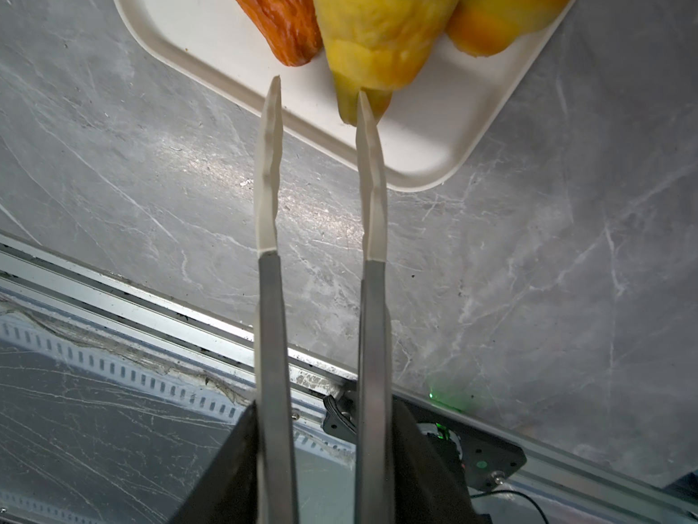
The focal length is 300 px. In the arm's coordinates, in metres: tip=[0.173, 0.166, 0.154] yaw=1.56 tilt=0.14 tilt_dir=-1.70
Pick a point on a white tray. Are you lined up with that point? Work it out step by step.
White tray: pixel (188, 23)
Spot straight below the gripper: (346, 227)
Gap right in the image ≈ -0.096 m
Gap up in the image ≈ 0.120 m
Image right, in the arm's axes = (cos(yaw), sin(yaw)) = (cos(1.56), sin(1.56)) = (0.011, 1.000)
Image up, in the arm's axes = (-sin(yaw), cos(yaw)) = (-1.000, 0.011)
Move = gap right × image right + gap up × image up = -0.096 × (0.011, 1.000) + 0.120 × (-1.000, 0.011) = (-0.121, -0.095) m
Goal = tip + move = (0.173, 0.166) + (-0.121, -0.095) = (0.052, 0.071) m
Length of the move = √((-0.121)² + (-0.095)²) = 0.154 m
Lined up (within 0.02 m)? 0.154 ≥ 0.02, so no
